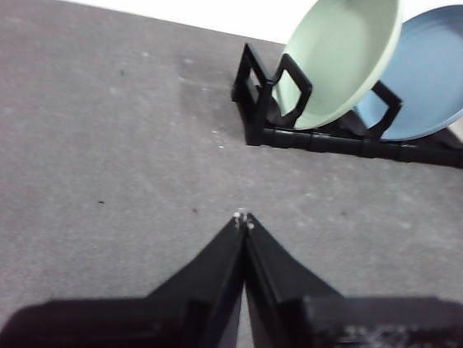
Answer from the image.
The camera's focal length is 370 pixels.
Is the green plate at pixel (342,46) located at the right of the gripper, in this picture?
yes

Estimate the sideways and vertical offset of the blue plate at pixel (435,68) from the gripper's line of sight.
right 24.6 cm / up 0.2 cm

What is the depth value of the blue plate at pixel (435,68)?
48.2 cm

